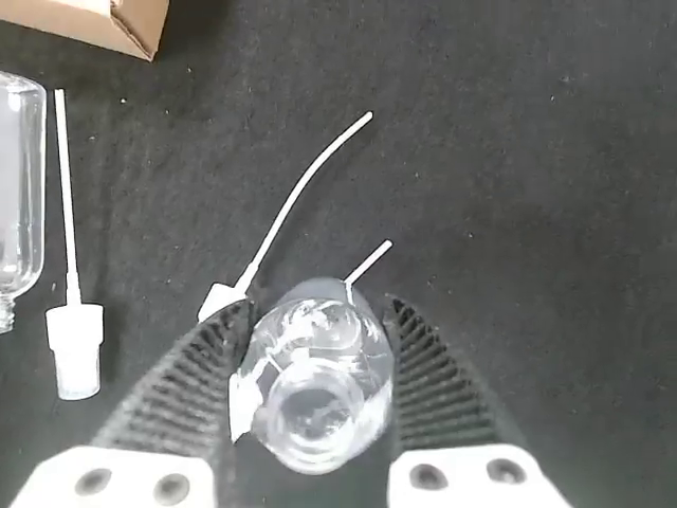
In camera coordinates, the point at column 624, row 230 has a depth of 0.24 m.
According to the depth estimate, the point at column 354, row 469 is 0.24 m from the camera.
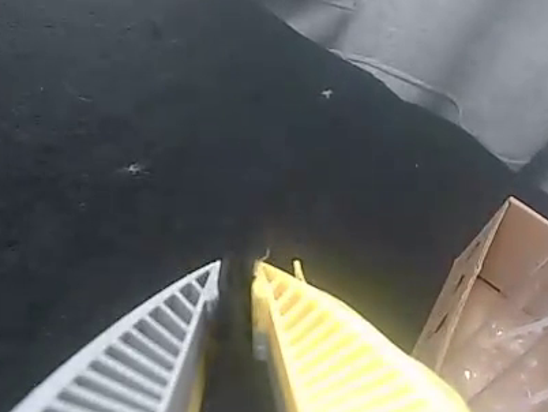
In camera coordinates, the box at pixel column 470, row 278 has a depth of 0.26 m.
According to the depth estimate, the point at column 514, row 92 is 0.62 m from the camera.
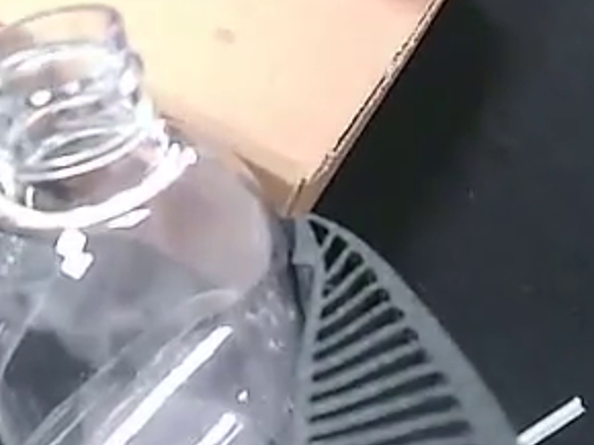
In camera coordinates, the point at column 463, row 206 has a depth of 0.27 m.
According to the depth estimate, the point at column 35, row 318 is 0.11 m from the camera.
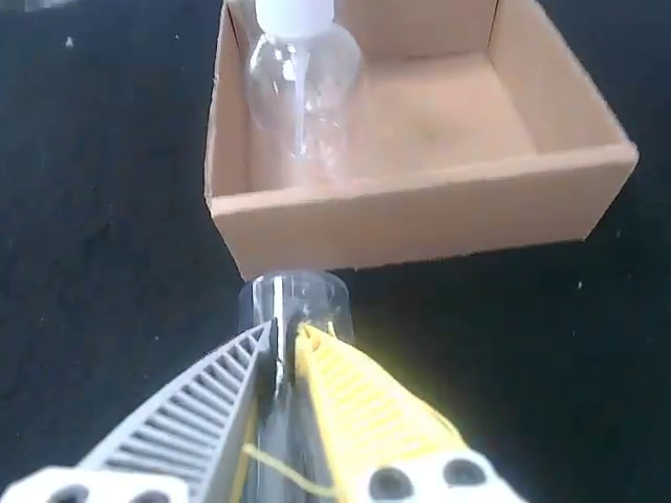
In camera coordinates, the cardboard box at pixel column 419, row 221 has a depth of 0.18 m.
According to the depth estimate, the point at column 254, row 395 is 0.11 m from the camera.
